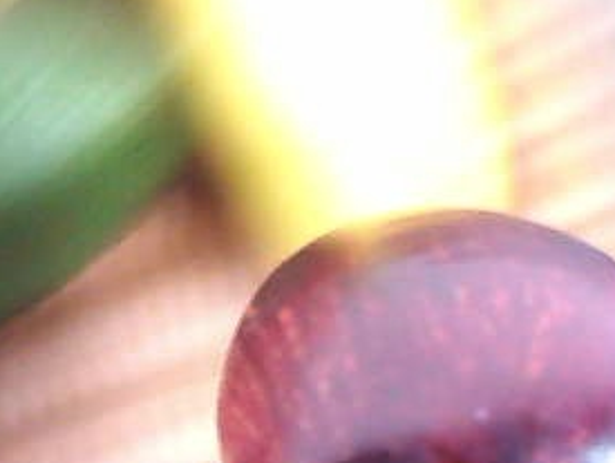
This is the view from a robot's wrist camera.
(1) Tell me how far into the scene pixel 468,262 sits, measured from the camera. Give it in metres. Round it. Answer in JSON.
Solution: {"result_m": 0.11}
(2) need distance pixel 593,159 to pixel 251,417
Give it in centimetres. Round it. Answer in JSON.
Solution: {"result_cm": 13}
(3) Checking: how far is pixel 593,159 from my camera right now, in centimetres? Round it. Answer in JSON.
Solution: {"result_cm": 21}
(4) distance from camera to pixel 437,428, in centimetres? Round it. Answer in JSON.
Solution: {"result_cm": 10}
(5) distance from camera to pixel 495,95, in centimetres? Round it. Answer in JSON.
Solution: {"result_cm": 22}
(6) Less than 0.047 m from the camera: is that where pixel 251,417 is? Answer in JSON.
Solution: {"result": false}
